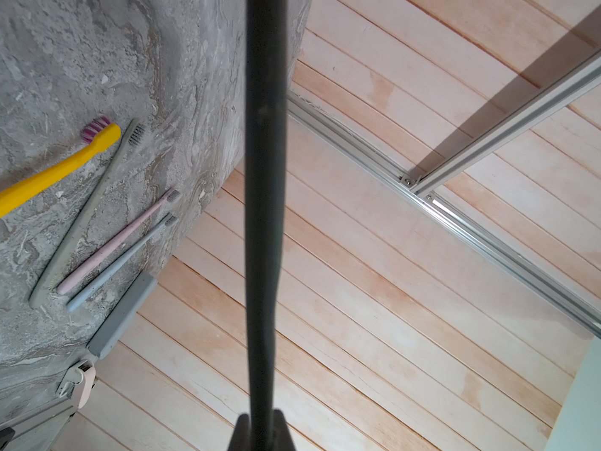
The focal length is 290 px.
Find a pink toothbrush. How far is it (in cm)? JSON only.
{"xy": [172, 194], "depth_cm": 37.7}
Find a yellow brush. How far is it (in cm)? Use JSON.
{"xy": [99, 135], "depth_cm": 20.6}
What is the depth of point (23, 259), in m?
0.225
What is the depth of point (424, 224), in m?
0.694
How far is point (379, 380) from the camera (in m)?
0.637
